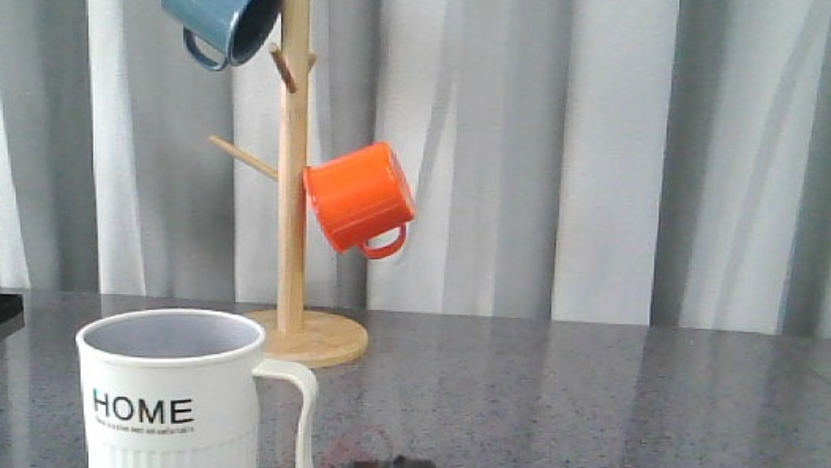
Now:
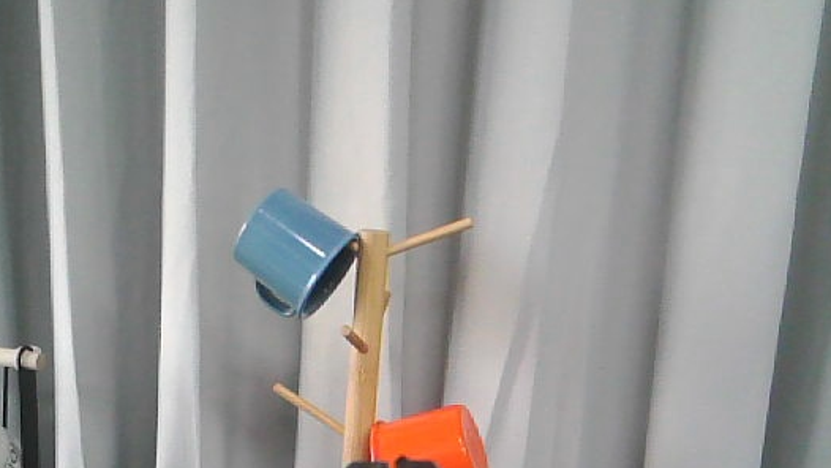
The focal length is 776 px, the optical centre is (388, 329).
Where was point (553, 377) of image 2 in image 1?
[473, 142]
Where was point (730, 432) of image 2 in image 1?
[632, 183]
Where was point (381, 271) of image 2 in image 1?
[305, 8]
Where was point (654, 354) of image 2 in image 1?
[564, 119]
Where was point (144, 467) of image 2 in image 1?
[87, 268]
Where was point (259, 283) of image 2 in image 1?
[187, 31]
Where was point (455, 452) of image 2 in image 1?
[384, 181]
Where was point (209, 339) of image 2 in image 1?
[142, 127]
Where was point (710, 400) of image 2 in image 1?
[614, 154]
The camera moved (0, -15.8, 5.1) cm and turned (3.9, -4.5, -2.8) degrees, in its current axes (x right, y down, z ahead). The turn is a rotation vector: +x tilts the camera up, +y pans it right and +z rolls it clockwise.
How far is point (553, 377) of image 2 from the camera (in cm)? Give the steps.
Match in image 1: (473, 142)
Lens distortion: small
Corrected for the turn = (473, 142) rotated by (-3.9, 4.5, 2.8) degrees = (542, 201)
Disparity in y = 201 - 377 = -176 px
Pixels from centre = 201 - 329 = -128 px
Depth = (focal length * move down - pixels from centre * move ahead) / disparity = (776 * (-15.8) - (-128) * 5.1) / (-176) = (-12260.8 - (-652.8)) / (-176) = -11608 / (-176) = 66.0 cm
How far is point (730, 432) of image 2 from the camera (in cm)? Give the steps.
Match in image 1: (632, 183)
Lens distortion: small
Corrected for the turn = (632, 183) rotated by (-3.9, 4.5, 2.8) degrees = (704, 247)
Disparity in y = 247 - 432 = -185 px
Pixels from centre = 247 - 329 = -82 px
Depth = (focal length * move down - pixels from centre * move ahead) / disparity = (776 * (-15.8) - (-82) * 5.1) / (-185) = (-12260.8 - (-418.2)) / (-185) = -11842.6 / (-185) = 64.0 cm
